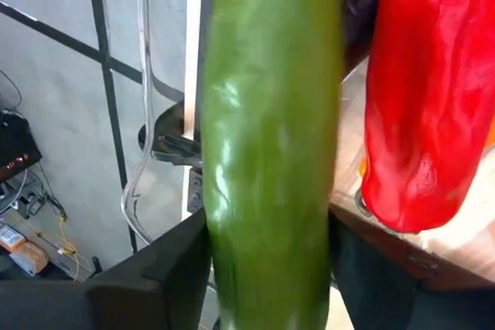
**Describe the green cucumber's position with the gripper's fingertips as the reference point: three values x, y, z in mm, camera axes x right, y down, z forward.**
[-3, -20, -29]

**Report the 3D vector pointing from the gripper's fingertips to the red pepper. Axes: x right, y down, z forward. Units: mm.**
[56, -39, -7]

